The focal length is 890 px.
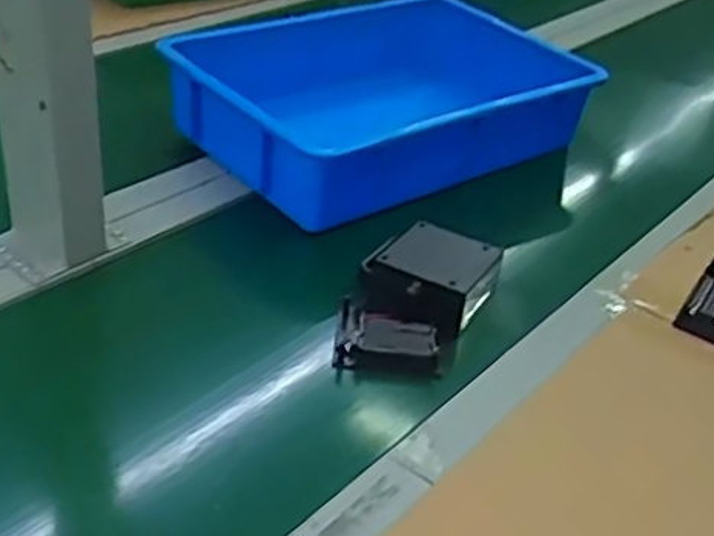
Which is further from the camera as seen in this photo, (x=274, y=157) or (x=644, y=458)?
(x=644, y=458)

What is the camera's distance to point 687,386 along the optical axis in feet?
2.568

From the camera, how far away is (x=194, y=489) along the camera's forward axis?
946 millimetres

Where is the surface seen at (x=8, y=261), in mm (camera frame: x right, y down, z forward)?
(-281, -5, 713)

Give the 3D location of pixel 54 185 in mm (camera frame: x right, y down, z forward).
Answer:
(-230, -63, 672)

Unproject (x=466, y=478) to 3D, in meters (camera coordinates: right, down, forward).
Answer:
(0.135, 0.261, 1.114)

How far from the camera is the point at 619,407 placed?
874mm

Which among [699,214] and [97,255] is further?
[699,214]

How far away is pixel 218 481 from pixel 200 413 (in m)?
0.076

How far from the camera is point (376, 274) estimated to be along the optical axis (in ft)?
2.331

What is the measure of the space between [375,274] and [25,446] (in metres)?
0.470

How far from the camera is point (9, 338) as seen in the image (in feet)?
3.009

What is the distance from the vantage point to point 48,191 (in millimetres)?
681

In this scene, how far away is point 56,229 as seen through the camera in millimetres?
703

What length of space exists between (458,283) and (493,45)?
481mm

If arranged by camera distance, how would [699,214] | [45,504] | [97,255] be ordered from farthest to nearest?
[45,504] → [699,214] → [97,255]

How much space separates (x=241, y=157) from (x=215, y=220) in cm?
6.9

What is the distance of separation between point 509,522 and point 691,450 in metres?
0.313

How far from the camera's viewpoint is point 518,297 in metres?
0.748

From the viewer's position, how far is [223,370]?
2.982 feet

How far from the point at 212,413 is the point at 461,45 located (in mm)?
538

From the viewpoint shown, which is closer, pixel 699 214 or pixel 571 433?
pixel 699 214

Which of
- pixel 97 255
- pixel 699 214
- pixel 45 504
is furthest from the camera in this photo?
pixel 45 504
